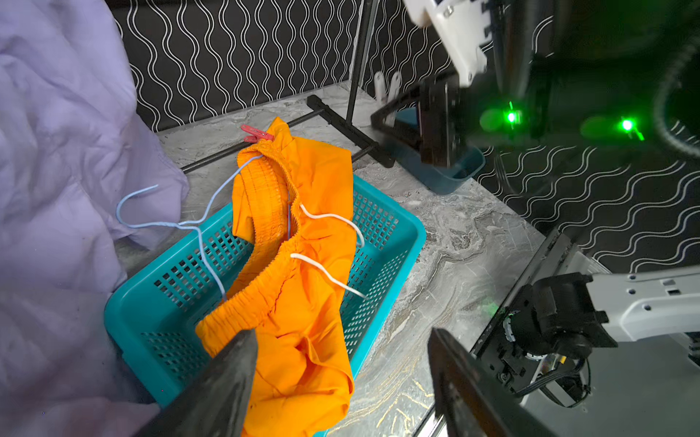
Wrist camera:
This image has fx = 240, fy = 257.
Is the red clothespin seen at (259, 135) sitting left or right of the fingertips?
left
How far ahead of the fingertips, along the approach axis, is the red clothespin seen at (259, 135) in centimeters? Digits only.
36.2
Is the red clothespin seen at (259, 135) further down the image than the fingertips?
no
